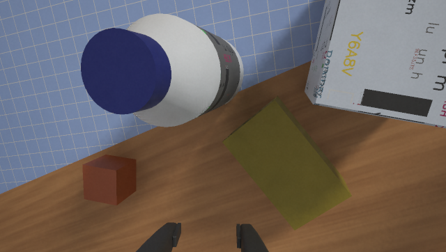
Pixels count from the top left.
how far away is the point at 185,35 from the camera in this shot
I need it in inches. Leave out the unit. 4.9
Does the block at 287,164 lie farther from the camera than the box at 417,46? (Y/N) Y
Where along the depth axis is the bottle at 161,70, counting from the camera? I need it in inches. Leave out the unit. 4.1
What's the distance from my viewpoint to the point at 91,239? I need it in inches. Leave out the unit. 10.7
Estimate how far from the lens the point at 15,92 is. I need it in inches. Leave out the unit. 10.3
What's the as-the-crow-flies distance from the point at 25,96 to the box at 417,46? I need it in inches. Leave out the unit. 11.5
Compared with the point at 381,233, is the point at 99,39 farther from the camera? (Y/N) N
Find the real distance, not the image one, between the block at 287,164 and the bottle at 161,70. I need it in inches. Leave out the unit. 4.3
